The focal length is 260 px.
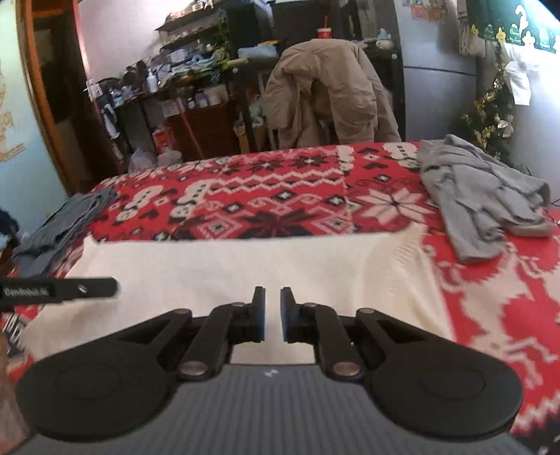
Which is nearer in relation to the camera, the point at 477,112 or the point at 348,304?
the point at 348,304

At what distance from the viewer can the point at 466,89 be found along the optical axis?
1.014 metres

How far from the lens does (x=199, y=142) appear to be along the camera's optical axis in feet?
5.705

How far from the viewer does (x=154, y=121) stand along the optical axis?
2.086 meters

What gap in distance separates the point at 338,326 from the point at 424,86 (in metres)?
1.552

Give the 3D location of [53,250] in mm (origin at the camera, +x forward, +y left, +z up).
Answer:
(323, 366, -34)

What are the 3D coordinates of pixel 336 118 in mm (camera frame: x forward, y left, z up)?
(937, -259, 440)

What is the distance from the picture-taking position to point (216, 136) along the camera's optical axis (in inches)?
66.74

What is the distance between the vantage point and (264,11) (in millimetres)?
1286

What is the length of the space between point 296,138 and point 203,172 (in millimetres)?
719

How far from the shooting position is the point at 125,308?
21.4cm

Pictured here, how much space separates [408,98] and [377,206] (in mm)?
1280

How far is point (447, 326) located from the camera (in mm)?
147

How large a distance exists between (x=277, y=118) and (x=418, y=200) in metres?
0.894

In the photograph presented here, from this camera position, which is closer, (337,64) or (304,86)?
(337,64)

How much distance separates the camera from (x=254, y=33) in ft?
4.103

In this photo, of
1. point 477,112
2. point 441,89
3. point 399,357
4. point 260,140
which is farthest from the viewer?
point 260,140

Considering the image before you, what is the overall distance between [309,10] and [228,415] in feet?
6.706

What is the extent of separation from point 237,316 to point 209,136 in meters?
1.801

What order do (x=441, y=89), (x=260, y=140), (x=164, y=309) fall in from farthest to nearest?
(x=260, y=140) → (x=441, y=89) → (x=164, y=309)

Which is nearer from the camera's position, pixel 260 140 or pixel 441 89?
pixel 441 89

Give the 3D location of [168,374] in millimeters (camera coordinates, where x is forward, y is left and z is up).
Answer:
(52, 25, -35)

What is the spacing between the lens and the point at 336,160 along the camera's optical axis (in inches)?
17.03
